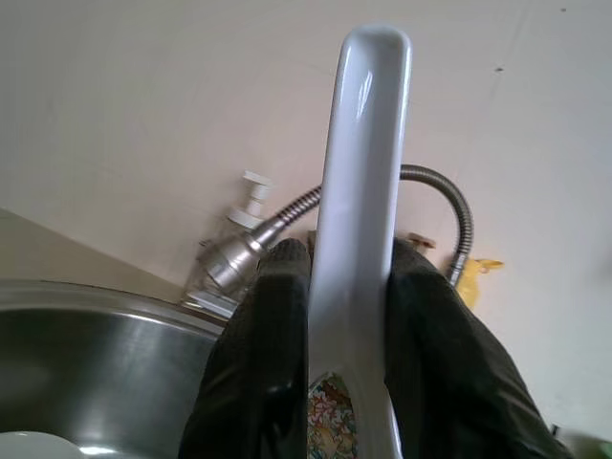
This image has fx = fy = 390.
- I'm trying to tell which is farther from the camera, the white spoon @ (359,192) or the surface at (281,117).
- the surface at (281,117)
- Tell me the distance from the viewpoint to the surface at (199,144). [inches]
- approx. 20.6 inches
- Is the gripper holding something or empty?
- The gripper is holding something between its fingers.
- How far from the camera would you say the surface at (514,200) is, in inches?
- approx. 19.9 inches
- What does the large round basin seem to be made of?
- Shiny metal, likely stainless steel
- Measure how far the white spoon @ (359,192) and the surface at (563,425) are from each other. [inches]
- approx. 23.3 inches
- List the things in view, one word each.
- spoon, gripper, faucet, basin, bottle, wall
